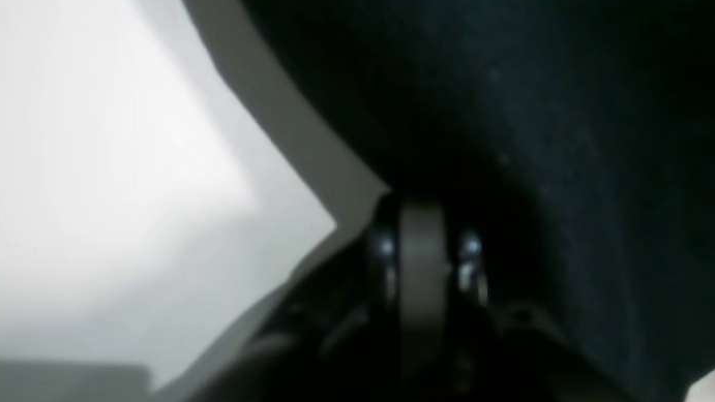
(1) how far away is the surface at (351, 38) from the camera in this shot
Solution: 10.2 centimetres
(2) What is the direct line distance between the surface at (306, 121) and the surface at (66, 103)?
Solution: 3.8 centimetres
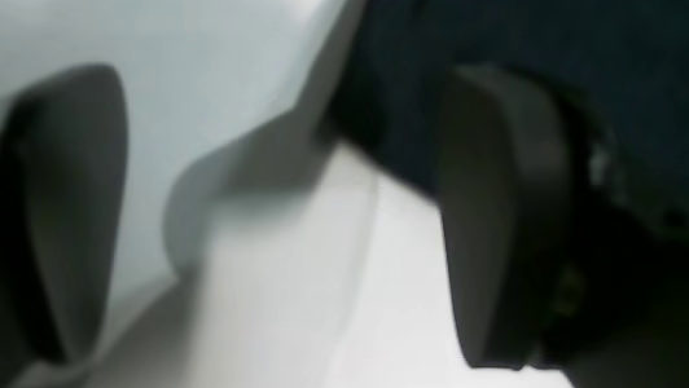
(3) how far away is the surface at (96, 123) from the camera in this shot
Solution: 9.5 centimetres
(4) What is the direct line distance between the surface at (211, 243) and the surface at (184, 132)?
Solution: 2.0 centimetres
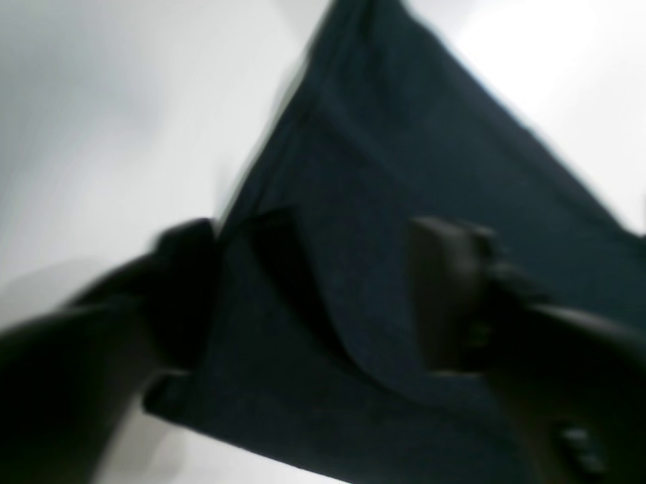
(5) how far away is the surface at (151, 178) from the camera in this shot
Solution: 18.5 centimetres
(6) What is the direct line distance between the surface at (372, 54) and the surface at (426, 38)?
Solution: 6.5 centimetres
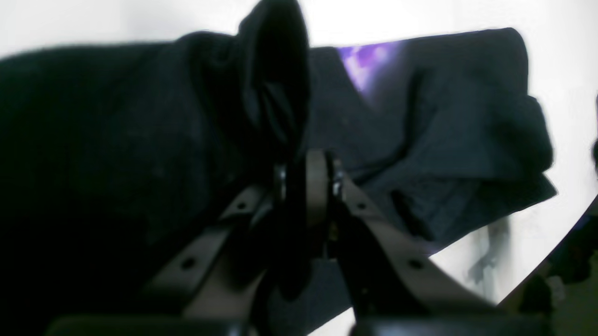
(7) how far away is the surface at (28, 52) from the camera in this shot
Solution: 9.9 centimetres
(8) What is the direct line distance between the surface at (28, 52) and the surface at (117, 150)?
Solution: 5.0 centimetres
